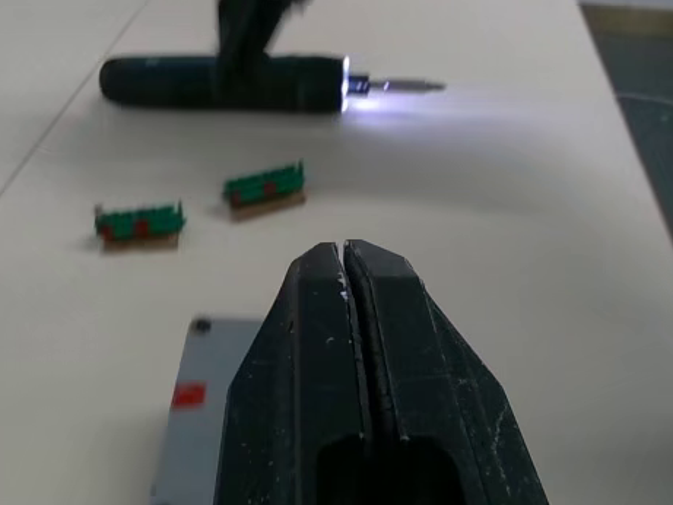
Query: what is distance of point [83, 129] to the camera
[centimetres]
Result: 34.6 centimetres from the camera.
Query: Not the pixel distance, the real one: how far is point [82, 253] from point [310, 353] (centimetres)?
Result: About 24.9 centimetres, straight-line.
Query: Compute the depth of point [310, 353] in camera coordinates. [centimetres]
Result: 6.4 centimetres, roughly.
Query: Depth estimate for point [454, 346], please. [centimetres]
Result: The camera is 6.8 centimetres from point [454, 346].
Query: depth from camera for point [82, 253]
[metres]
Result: Estimated at 0.280 metres.
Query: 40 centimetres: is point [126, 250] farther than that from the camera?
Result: No
